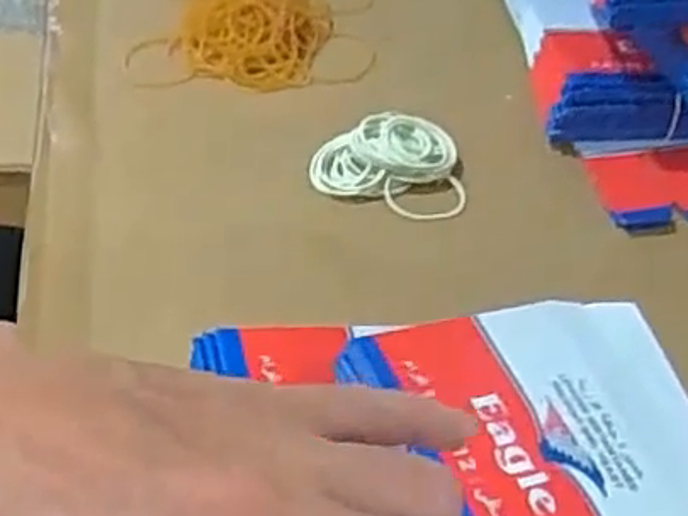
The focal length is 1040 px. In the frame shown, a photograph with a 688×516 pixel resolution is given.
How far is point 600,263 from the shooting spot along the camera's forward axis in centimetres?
49.4

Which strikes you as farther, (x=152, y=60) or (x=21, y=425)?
(x=152, y=60)

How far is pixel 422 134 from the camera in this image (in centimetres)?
51.6

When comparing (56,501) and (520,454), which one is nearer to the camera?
(56,501)

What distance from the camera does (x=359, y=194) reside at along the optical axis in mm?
503

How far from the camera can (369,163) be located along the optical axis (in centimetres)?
50.4

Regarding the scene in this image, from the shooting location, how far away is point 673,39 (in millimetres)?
479

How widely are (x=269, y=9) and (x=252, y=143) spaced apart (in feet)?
0.316

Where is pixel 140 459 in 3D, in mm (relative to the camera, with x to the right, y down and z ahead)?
(-41, 40, 206)

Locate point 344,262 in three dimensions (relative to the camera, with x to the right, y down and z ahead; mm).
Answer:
(0, 2, 508)

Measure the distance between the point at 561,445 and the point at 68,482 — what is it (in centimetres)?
20.4

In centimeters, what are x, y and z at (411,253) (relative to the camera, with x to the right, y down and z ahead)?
(3.3, -0.2, 50.4)

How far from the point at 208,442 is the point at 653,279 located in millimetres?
333

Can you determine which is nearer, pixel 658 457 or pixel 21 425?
pixel 21 425

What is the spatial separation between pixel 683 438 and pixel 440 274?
0.154 metres

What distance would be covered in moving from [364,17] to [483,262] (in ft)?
0.613

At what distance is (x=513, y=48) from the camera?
0.576 meters

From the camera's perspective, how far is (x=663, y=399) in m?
0.394

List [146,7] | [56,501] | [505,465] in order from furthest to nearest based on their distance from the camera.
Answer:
[146,7]
[505,465]
[56,501]

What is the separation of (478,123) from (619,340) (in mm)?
175

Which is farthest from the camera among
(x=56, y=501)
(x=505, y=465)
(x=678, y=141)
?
(x=678, y=141)

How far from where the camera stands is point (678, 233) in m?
0.500

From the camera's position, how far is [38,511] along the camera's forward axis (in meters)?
0.199
